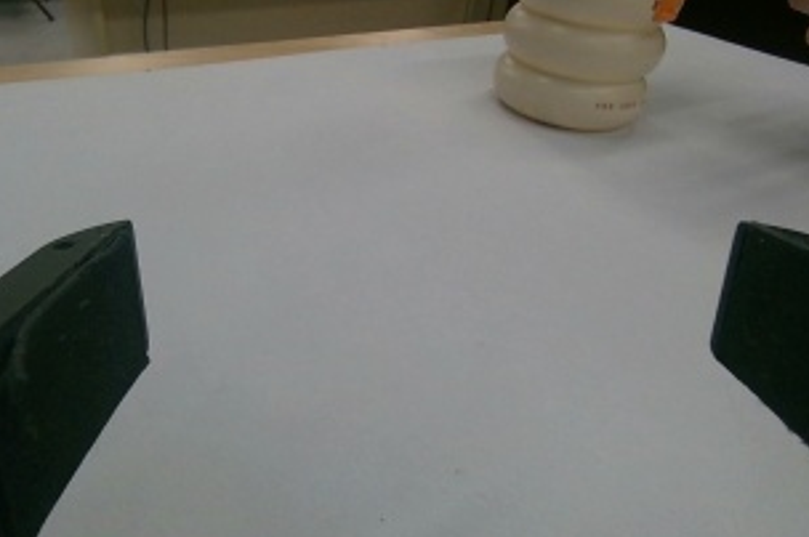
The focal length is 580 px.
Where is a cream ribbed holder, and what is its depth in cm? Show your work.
Location: (584, 35)
Endpoints: (507, 24), (662, 54)
Apparent span = √((662 − 507)² + (54 − 24)²) = 158 px
Real span ≈ 9.5 cm
Distance from the camera = focal length × real span / apparent span = 580 × 9.5 / 158 = 34.9 cm
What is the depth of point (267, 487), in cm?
15.4
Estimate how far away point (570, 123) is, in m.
0.370
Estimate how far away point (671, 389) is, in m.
0.197
